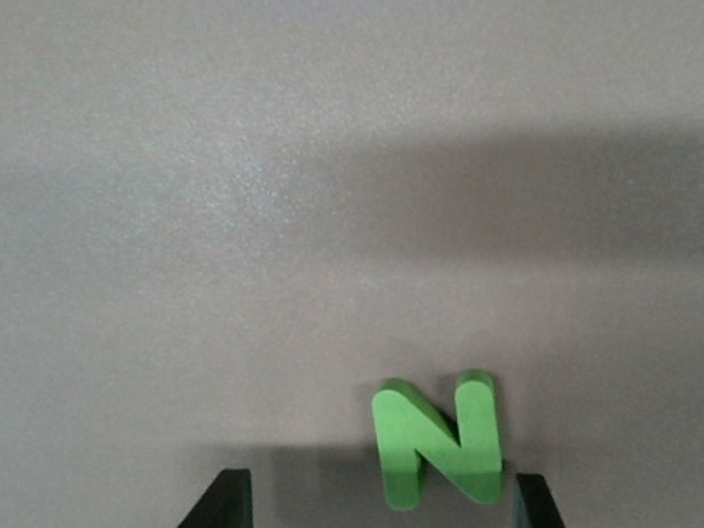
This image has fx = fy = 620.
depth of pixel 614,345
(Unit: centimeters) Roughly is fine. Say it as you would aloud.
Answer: fourteen centimetres
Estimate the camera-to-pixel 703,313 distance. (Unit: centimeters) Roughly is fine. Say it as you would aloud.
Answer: fourteen centimetres
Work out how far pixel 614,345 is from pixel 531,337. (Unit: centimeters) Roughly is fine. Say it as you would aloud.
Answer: two centimetres
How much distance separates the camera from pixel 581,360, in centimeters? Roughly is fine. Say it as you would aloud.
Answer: fifteen centimetres
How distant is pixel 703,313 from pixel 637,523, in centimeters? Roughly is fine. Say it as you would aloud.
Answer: six centimetres
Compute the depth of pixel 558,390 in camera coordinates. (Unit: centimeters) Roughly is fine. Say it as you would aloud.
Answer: fifteen centimetres
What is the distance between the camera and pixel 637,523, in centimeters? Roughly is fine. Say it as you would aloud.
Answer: fifteen centimetres
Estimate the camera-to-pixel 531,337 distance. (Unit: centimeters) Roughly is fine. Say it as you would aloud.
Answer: fifteen centimetres
